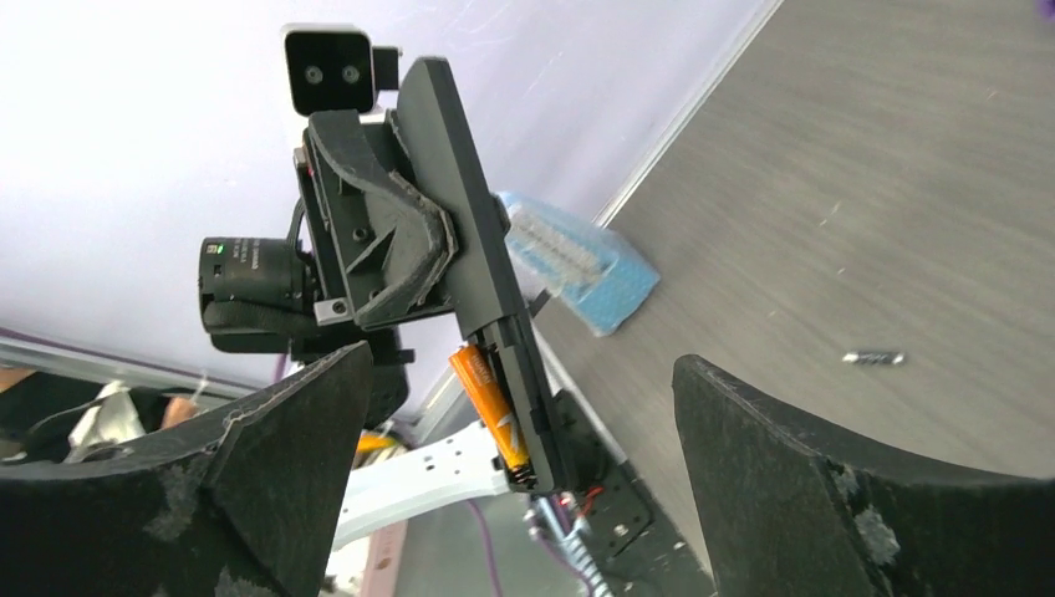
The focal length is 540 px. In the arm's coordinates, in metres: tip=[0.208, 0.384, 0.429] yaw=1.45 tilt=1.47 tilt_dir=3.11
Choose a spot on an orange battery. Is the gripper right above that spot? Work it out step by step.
Orange battery: pixel (492, 403)
Spot straight below the gripper: (895, 529)
Offset right in the picture: about -0.028 m
Offset up in the picture: about 0.000 m
Picture right, in the arm's axes = (cos(yaw), sin(yaw)) = (cos(1.45), sin(1.45)) = (0.121, 0.993)
Picture up, in the arm's axes = (-sin(yaw), cos(yaw)) = (-0.993, 0.121)
Move = offset right * picture right + offset up * picture up = -0.028 * (0.121, 0.993) + 0.000 * (-0.993, 0.121) = (-0.003, -0.028) m
New position = tip + move = (0.208, 0.384) + (-0.003, -0.028) = (0.205, 0.356) m
Length of the move = sqrt((-0.003)^2 + (-0.028)^2) = 0.028 m
Lined up (within 0.02 m)? 0.028 >= 0.02, so no
